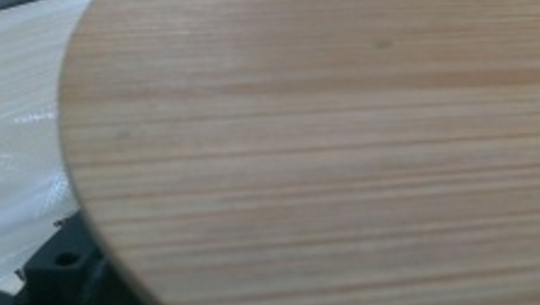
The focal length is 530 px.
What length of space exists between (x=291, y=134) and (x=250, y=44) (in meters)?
0.011

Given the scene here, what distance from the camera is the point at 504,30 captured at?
4.7 cm

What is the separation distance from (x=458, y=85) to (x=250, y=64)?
0.017 m

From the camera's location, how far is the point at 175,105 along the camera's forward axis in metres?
0.041

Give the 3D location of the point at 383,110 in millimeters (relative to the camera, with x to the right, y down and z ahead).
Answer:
(9, -3, 41)

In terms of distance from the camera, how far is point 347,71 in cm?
4.4

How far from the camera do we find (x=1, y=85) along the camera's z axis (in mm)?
277

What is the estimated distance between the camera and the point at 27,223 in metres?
0.223

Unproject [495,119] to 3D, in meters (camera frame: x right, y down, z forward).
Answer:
(0.018, -0.003, 0.040)

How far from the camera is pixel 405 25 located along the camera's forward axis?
0.047 meters

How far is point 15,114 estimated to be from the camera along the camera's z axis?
0.863 ft

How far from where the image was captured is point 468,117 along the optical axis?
4.1cm

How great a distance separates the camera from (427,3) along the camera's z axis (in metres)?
0.049

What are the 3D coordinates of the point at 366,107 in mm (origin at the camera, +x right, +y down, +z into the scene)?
(8, -4, 41)
